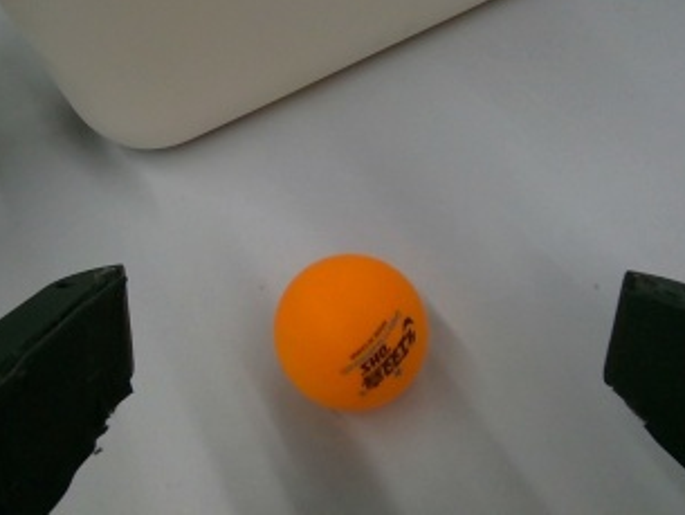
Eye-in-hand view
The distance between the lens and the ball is 4 inches.
